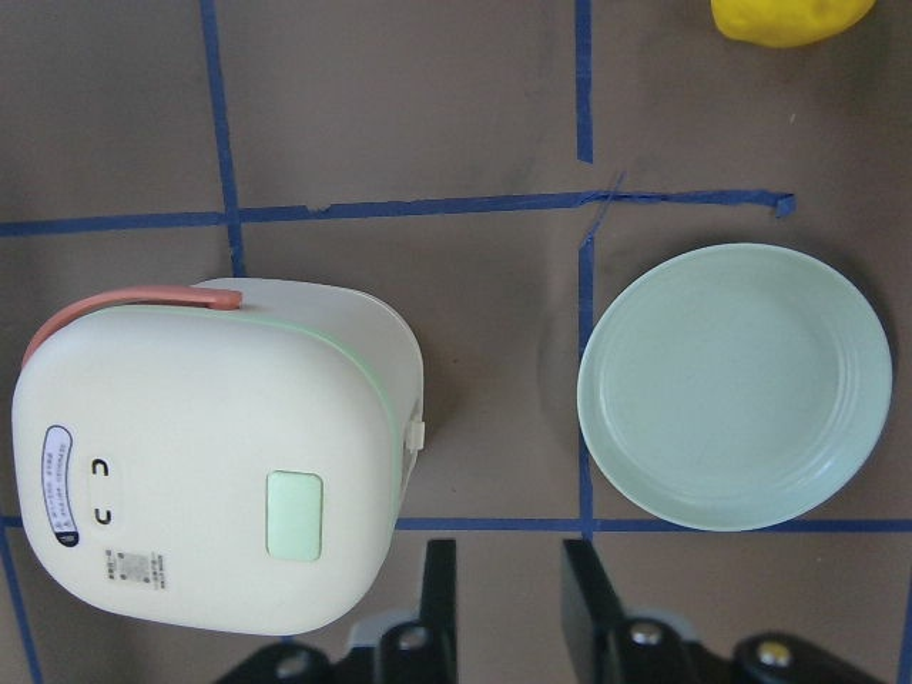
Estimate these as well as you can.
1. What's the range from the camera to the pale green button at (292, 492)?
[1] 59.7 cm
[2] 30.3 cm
2
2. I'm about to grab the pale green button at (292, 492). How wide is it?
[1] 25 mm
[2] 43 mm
1
